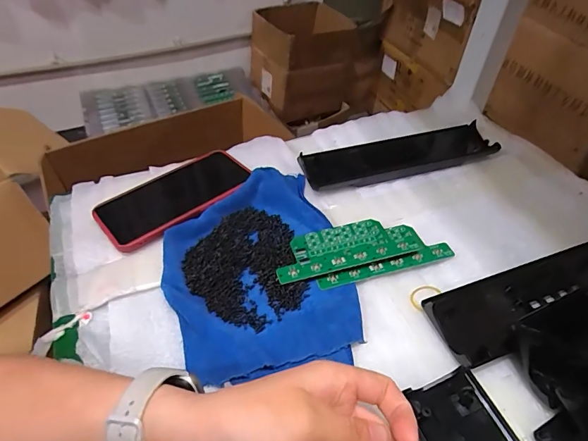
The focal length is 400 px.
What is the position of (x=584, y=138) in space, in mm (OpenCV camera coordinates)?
(768, -217, 1063)

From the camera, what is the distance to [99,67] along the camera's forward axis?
1.489m

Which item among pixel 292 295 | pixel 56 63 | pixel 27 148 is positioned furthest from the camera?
pixel 56 63

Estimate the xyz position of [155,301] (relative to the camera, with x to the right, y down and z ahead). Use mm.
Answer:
(-126, 74, 367)

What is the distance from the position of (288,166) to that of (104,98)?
1321mm

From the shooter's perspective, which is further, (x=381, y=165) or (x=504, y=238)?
(x=381, y=165)

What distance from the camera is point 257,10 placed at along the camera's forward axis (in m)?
1.535

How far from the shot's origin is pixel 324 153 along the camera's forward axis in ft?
1.627

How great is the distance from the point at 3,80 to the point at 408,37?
1.482 m

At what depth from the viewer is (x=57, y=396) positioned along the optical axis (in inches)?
9.84

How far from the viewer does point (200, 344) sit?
1.064 ft

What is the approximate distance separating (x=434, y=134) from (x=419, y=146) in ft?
0.106

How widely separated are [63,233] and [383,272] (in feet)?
1.071

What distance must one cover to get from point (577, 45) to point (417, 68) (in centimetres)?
59.3

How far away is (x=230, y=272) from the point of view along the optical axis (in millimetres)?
377

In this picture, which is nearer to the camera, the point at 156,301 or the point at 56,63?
the point at 156,301

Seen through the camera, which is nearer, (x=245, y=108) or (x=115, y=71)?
(x=245, y=108)

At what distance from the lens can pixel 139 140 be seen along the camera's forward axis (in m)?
1.049

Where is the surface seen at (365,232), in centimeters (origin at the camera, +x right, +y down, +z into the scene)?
(7.2, 1.2, 40.4)

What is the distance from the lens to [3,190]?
92.8cm

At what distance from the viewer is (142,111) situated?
1.536 m

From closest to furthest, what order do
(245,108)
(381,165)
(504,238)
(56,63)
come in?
(504,238) → (381,165) → (245,108) → (56,63)

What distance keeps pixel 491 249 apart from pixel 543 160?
7.90 inches
